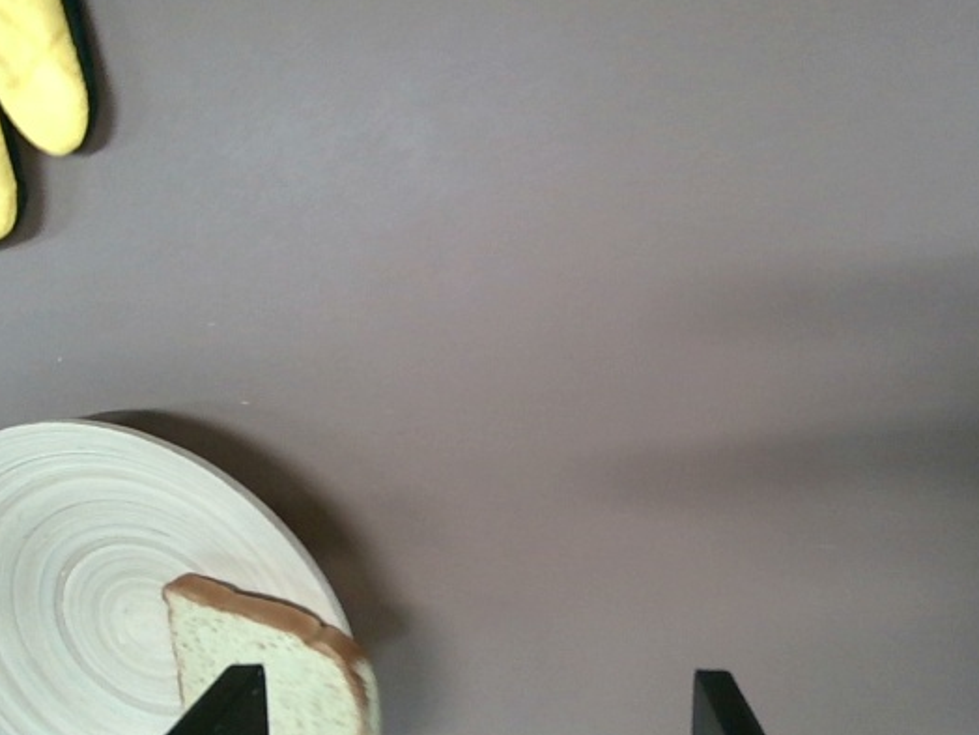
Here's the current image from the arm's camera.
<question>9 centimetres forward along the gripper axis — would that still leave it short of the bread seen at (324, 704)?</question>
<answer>Yep</answer>
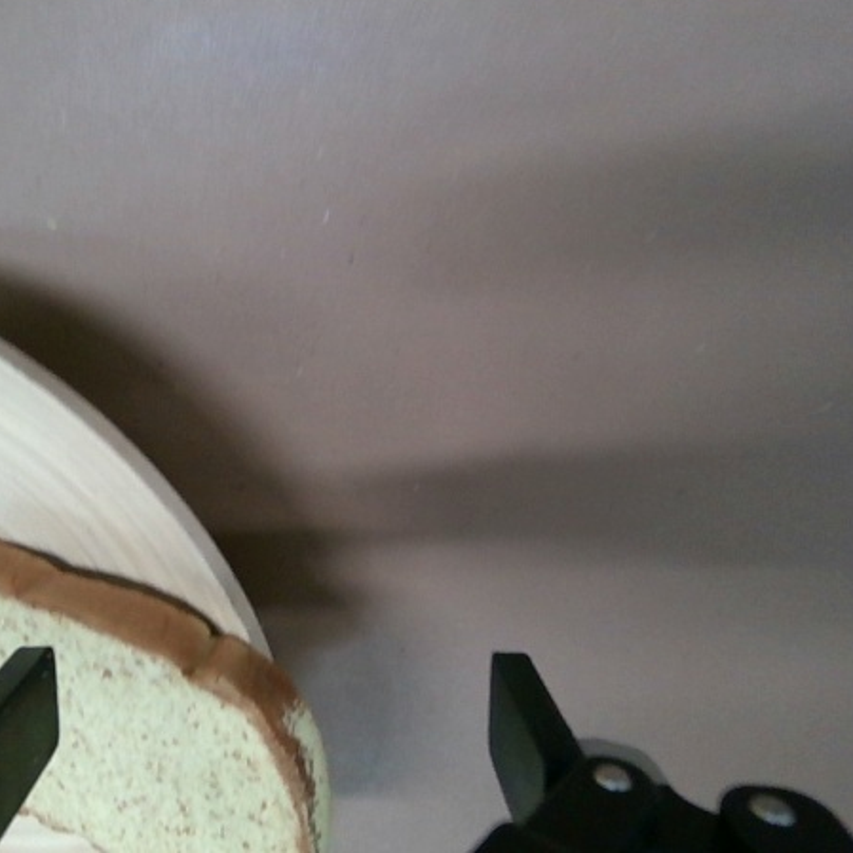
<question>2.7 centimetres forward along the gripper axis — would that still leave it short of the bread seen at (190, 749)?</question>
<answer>Yep</answer>
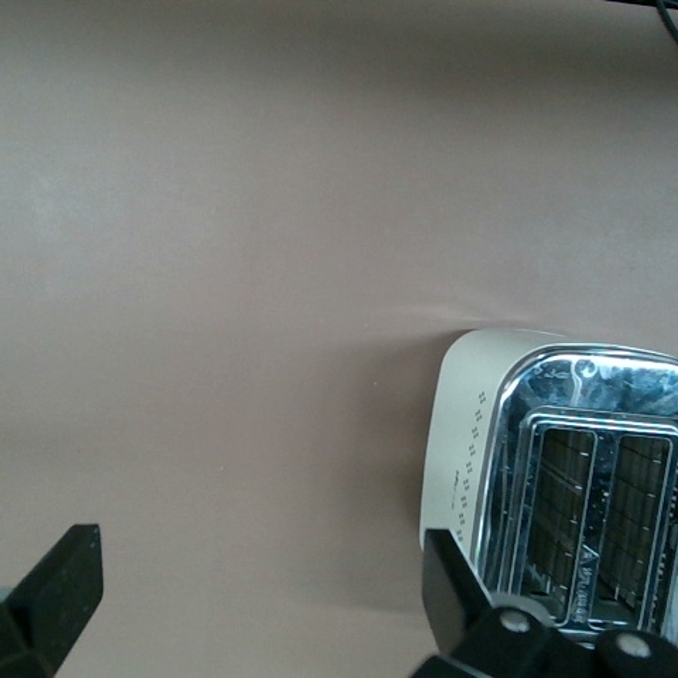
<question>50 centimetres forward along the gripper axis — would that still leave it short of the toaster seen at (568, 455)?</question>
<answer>Nope</answer>
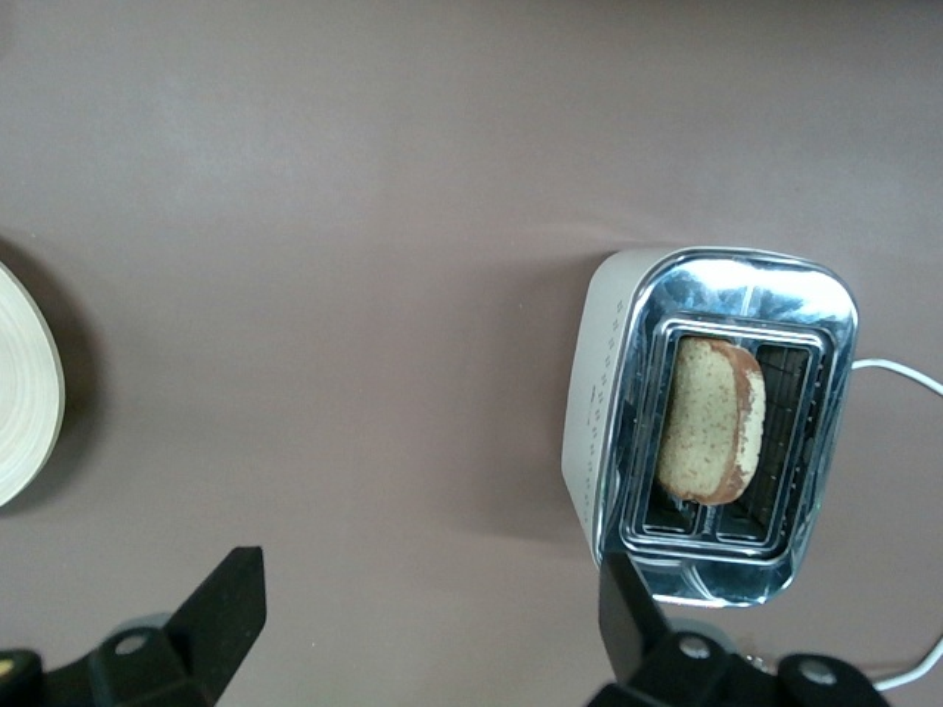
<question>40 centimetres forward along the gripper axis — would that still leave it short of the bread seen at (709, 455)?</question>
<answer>Nope</answer>
